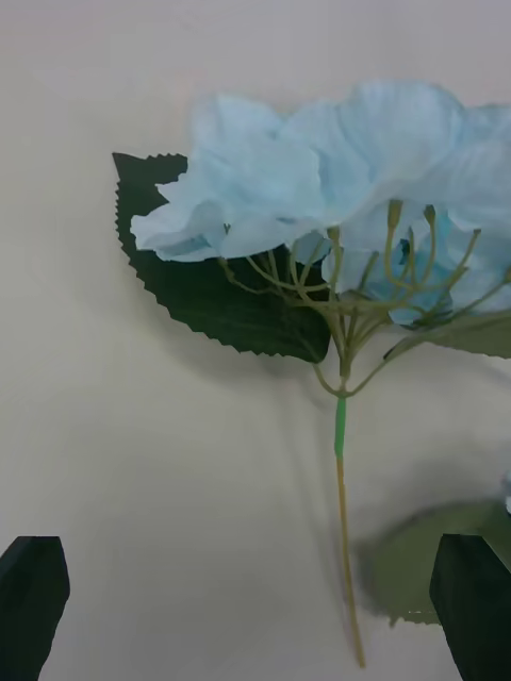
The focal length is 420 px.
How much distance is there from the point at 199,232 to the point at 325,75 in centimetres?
11.2

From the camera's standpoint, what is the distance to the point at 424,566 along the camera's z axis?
219 millimetres

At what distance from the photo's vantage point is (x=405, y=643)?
24.4 centimetres

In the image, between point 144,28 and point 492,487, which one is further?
point 492,487

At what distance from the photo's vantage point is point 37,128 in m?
0.166

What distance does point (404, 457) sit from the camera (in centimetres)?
22.2

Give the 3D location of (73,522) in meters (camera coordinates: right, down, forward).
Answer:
(-0.084, 0.086, 0.194)

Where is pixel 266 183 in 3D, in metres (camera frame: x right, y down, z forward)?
(0.004, -0.044, 0.116)

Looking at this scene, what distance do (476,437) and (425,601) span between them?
0.320 feet

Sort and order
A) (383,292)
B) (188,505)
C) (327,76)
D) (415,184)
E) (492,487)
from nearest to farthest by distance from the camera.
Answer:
(415,184) < (383,292) < (327,76) < (188,505) < (492,487)

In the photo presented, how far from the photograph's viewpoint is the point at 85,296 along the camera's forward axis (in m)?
0.179

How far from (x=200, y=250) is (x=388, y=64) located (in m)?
0.133

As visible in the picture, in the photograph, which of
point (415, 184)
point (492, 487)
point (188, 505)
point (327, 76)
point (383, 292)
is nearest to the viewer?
point (415, 184)

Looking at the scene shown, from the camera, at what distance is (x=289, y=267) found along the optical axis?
0.163 m

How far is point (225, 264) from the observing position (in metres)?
0.158

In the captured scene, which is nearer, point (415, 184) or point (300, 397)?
point (415, 184)

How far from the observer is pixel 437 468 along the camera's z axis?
8.97 inches

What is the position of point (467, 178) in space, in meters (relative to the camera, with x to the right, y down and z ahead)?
(0.061, -0.047, 0.118)

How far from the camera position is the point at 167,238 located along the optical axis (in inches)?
5.00

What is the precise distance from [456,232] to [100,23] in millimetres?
159

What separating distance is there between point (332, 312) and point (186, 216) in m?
0.072

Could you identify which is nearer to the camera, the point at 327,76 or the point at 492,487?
the point at 327,76
